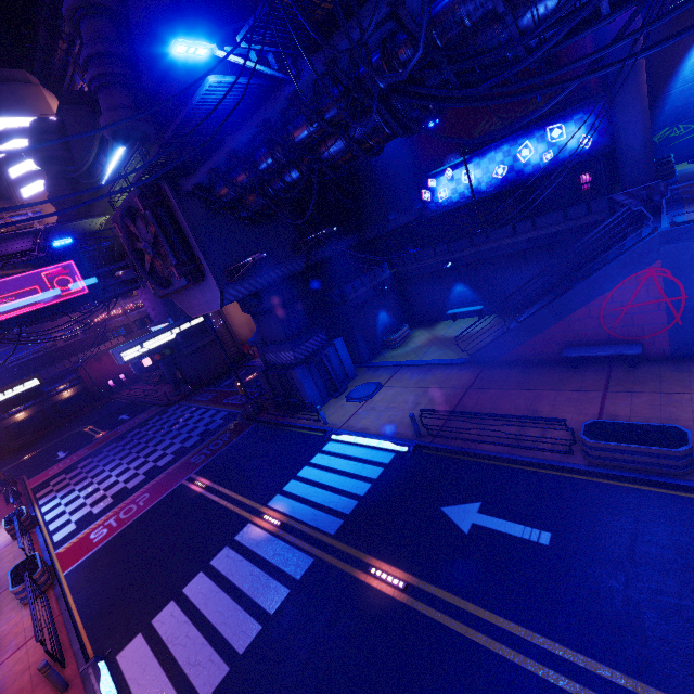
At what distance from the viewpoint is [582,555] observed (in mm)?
7863

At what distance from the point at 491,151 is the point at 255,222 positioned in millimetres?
17715

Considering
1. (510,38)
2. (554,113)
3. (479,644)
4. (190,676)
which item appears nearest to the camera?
(479,644)

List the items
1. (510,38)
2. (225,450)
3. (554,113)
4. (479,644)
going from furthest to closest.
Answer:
(554,113) > (225,450) > (510,38) > (479,644)

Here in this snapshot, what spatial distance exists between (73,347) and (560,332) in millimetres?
59004

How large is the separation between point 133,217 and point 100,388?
41547 millimetres

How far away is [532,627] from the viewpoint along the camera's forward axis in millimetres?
7000

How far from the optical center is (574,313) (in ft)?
45.2

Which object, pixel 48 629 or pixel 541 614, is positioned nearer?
pixel 541 614

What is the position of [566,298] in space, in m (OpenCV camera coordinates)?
(8.64, -1.90, 13.65)

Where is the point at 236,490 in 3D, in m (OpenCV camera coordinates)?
(-4.89, 6.38, 15.41)

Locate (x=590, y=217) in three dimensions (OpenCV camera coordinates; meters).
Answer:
(12.06, -6.42, 17.19)

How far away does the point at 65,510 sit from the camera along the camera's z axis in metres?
20.1

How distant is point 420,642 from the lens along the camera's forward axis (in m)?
7.48

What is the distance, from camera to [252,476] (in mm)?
16000

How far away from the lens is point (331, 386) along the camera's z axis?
66.4 feet

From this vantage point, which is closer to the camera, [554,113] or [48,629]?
[48,629]

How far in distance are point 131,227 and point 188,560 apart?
14.2 metres

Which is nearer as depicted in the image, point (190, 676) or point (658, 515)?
point (658, 515)

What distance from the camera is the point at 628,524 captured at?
812 cm

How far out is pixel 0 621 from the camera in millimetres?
12891

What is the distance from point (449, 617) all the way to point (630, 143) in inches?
972

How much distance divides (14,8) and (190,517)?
307 feet
